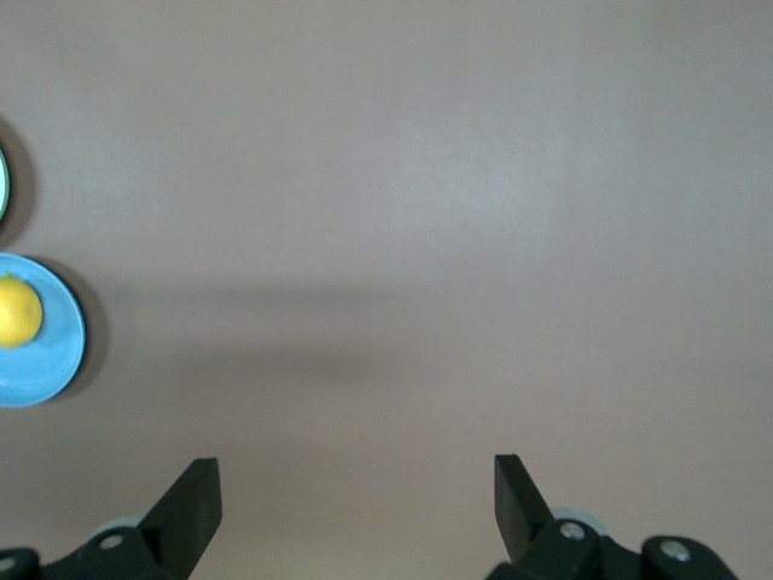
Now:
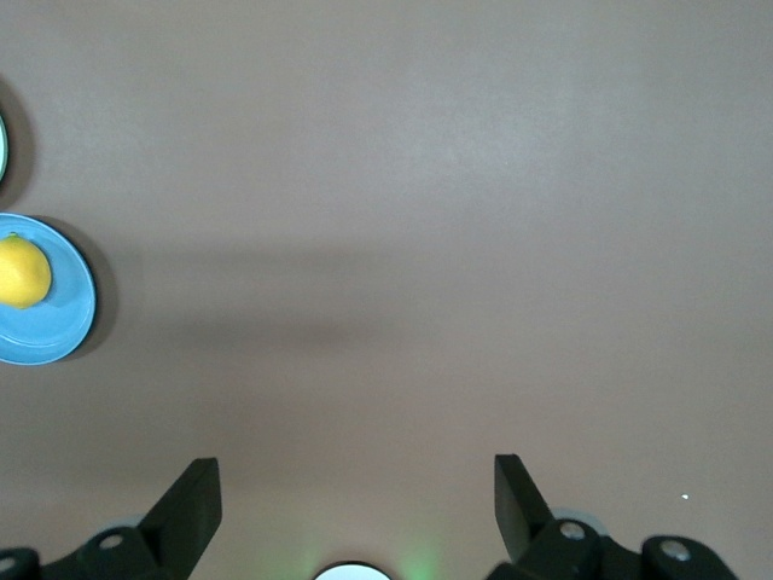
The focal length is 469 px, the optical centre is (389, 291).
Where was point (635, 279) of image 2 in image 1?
[631, 327]
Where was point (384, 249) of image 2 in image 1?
[376, 294]
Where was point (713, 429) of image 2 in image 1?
[717, 485]
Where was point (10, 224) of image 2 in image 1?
[5, 263]
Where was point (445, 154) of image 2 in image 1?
[437, 200]
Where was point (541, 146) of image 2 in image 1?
[533, 194]
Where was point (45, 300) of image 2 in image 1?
[34, 339]
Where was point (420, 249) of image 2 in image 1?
[413, 294]
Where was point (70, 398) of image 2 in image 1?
[53, 440]
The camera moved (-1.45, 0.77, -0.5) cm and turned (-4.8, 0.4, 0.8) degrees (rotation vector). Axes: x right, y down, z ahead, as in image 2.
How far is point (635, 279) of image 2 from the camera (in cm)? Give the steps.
In image 1: (631, 327)
Lens distortion: small
Corrected for the turn = (631, 327) rotated by (4.8, -0.4, -0.8) degrees = (626, 284)
Disparity in x = 626 − 635 = -9 px, too small to triangulate
Depth ≈ 59.5 cm
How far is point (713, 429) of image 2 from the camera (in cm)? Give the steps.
In image 1: (717, 485)
Lens distortion: small
Corrected for the turn = (717, 485) rotated by (4.8, -0.4, -0.8) degrees = (705, 435)
Disparity in x = 705 − 713 = -8 px, too small to triangulate
Depth ≈ 63.8 cm
